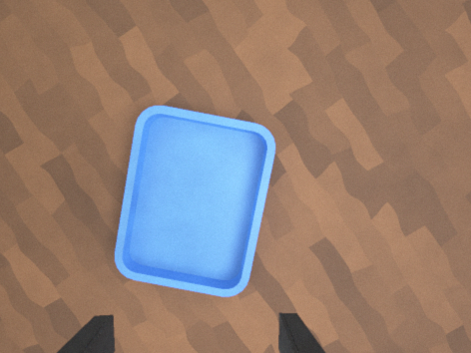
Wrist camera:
Could you tell me how far to the left or right the tray seen at <194, 200> is from the fingers, in mm? Leave out the unit. Use signs: + is left.
11

Horizontal and vertical move so the jaws point at the spot at pixel <315, 80>, in mm? Leave out the unit. Positive means left and up.
[-84, 131]

Quick sanity check: is the spot at pixel <216, 298> closer than 60 mm to the end effector tips?
no

Measure how far the tray seen at <194, 200> sits above or below the gripper's centerline in the wrist view. (in mm) Leave out the unit. Count up as positive.
37

Tell me whether the jaws would still fall short of the tray seen at <194, 200> once pushed 220 mm along their axis.
no

